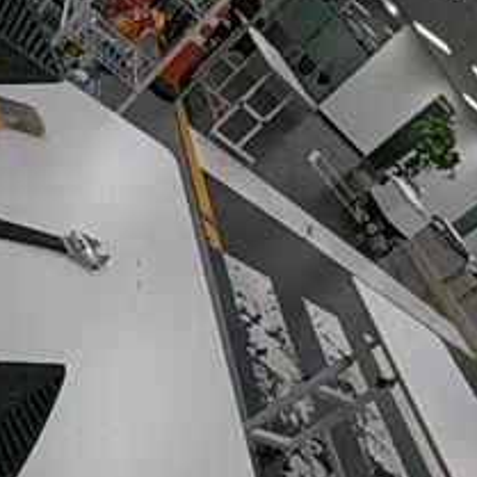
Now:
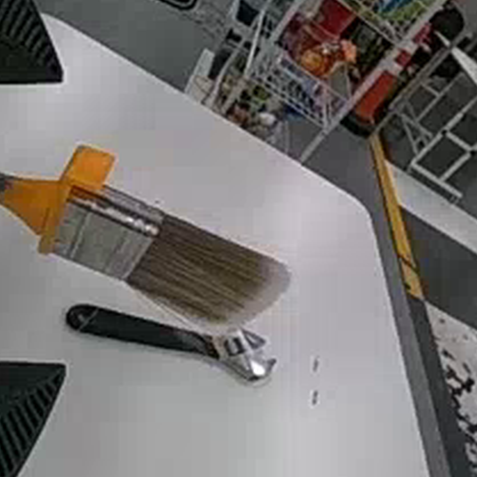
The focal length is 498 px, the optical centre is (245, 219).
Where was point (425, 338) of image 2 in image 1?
[223, 282]
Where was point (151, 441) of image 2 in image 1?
[22, 304]
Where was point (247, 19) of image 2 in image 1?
out of view
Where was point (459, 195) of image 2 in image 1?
[253, 160]
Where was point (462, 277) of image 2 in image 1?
[253, 231]
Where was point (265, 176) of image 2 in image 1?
[91, 123]
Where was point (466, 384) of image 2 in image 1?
[255, 319]
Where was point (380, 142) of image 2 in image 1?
[183, 108]
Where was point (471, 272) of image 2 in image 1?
[261, 228]
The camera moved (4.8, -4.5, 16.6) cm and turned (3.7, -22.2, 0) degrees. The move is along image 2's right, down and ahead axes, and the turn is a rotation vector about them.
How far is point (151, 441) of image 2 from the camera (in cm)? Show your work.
Match in image 1: (22, 304)
Lens distortion: small
Without the rotation = (22, 304) rotated by (-3.7, 22.2, 0) degrees = (227, 329)
Parallax in y = 329 - 441 = -112 px
Pixels from centre = 329 - 219 = 110 px
Depth = (focal length * move down - pixels from centre * move ahead) / parallax = (498 * (-4.5) - 110 * 16.6) / (-112) = (-2241 - 1826) / (-112) = -4067 / (-112) = 36.3 cm
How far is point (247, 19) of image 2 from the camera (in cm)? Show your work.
Match in image 1: out of view, so can't triangulate
Estimated depth ~ 190.2 cm
